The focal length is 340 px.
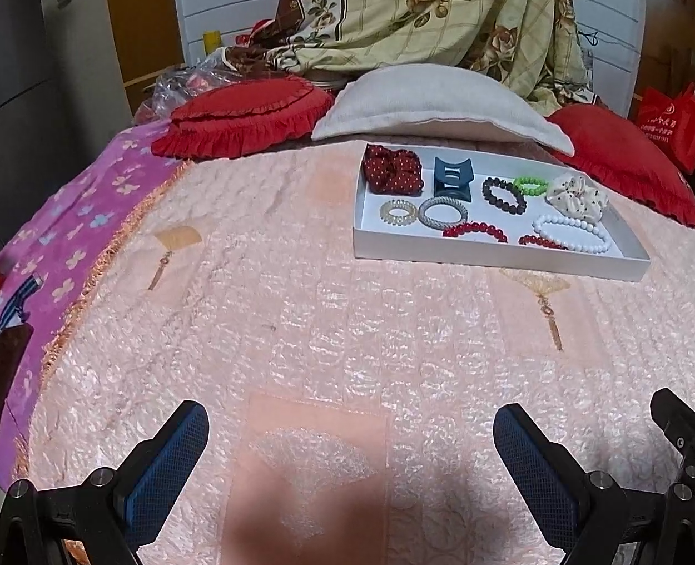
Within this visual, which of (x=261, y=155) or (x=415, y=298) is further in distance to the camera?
(x=261, y=155)

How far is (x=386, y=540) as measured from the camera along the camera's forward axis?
15.1cm

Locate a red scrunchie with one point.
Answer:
(392, 170)

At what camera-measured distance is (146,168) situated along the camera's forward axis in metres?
0.559

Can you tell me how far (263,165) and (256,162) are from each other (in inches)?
0.94

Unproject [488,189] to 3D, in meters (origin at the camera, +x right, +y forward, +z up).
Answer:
(0.177, 0.399, 0.120)

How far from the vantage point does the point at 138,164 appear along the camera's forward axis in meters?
0.575

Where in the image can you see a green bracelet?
[530,186]

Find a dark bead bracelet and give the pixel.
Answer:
(505, 196)

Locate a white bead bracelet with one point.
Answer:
[570,232]

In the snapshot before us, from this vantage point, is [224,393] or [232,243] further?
[232,243]

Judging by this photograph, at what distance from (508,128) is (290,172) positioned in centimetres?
33.6

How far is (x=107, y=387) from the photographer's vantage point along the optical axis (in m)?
0.224

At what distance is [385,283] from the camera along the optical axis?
0.975 ft

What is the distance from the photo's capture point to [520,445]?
0.084 metres

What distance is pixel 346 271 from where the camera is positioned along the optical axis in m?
0.310

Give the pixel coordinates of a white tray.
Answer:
(500, 256)

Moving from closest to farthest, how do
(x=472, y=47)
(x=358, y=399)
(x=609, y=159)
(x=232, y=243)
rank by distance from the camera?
(x=358, y=399) < (x=232, y=243) < (x=609, y=159) < (x=472, y=47)

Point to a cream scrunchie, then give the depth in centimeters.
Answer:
(576,198), 36.1 centimeters

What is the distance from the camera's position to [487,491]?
0.167 m

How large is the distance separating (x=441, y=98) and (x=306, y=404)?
0.488 meters

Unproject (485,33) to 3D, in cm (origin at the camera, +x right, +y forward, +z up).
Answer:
(41.1, 78.0, 77.4)

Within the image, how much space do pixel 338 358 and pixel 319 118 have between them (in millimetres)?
453
